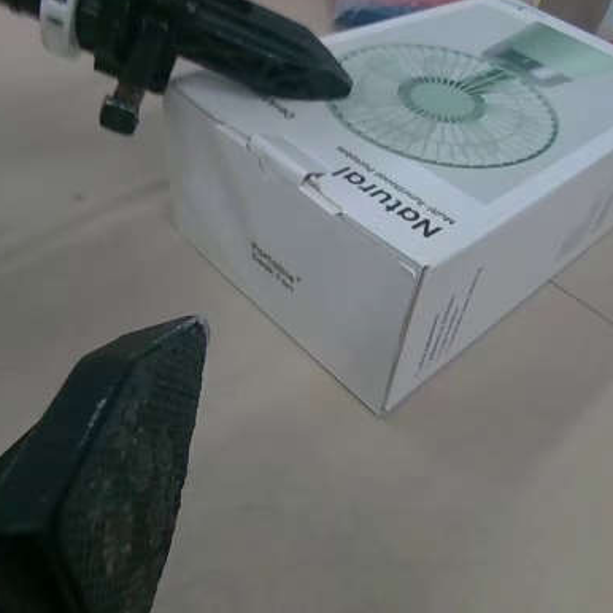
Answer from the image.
the box width, estimated: 0.164 metres
